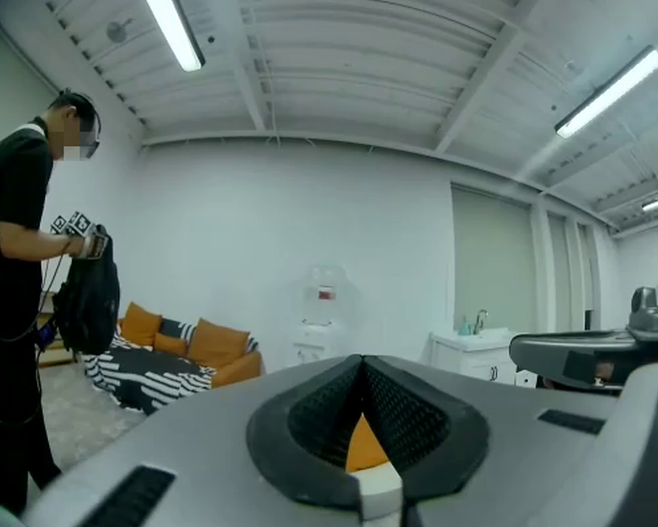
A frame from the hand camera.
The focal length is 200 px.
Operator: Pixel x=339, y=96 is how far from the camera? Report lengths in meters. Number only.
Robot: 1.59
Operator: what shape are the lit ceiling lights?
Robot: long, thin rectangles
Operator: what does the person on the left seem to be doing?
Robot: handling a black backpack
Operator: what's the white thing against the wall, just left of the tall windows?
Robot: It's a white sink cabinet with a faucet on top.
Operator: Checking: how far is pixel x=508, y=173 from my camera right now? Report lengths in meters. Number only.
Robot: 1.79
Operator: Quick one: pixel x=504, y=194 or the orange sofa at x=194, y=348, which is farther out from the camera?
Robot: pixel x=504, y=194
